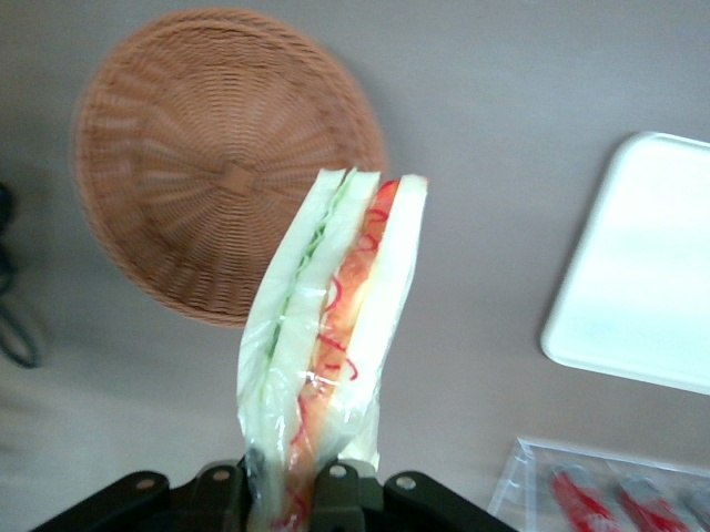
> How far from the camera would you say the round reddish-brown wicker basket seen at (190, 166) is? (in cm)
about 43.9 cm
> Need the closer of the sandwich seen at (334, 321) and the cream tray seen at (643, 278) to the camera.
the sandwich
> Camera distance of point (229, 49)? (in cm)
about 38.4 cm
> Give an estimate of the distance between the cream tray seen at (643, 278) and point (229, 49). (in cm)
about 48.7 cm
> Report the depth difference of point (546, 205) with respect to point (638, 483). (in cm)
about -11.0 cm
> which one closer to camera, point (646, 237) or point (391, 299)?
point (391, 299)
